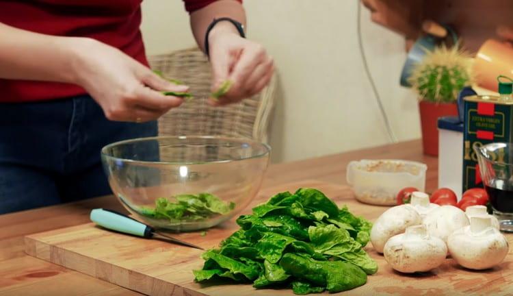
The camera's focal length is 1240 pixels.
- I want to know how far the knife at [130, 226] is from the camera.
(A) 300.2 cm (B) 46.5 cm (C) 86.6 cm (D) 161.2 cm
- D
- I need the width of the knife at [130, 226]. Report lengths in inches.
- 0.8 in
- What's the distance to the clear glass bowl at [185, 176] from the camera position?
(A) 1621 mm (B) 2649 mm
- A
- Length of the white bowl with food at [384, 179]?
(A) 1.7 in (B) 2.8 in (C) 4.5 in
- C
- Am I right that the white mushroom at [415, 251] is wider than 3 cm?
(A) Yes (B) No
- A
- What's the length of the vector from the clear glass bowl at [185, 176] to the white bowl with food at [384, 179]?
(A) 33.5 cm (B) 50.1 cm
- A
